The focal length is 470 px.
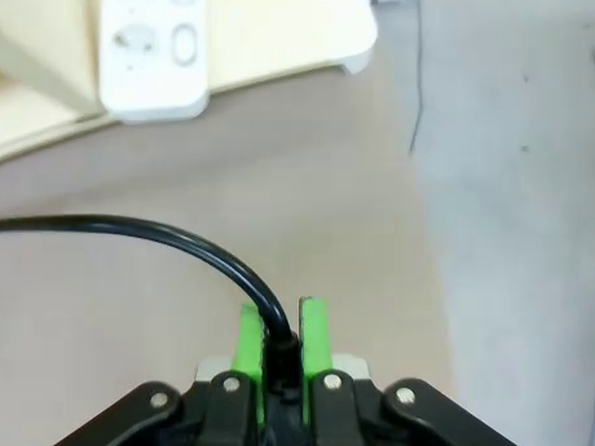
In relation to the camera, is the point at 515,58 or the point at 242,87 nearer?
the point at 242,87

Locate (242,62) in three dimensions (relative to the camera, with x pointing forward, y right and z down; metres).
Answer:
(0.318, -0.039, -0.114)

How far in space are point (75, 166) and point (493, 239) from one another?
1289mm

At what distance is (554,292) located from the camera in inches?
55.40

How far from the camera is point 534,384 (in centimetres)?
140.5

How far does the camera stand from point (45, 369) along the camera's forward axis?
357 millimetres

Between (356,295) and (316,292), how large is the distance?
35 mm

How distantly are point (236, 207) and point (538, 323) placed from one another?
4.538 feet

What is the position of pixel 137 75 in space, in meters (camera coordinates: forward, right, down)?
(0.272, -0.100, -0.092)

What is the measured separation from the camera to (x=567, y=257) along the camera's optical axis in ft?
4.633

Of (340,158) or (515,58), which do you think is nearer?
(340,158)

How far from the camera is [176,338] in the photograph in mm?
373

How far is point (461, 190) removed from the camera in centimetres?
134.9

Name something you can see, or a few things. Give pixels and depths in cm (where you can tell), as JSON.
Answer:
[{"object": "cable", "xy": [115, 229]}, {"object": "white power strip", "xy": [153, 38], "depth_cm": 27.3}]

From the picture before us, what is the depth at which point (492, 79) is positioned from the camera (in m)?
1.350

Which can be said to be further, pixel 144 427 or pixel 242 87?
pixel 242 87

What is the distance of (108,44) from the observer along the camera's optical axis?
270 mm

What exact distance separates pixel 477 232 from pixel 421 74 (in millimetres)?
505
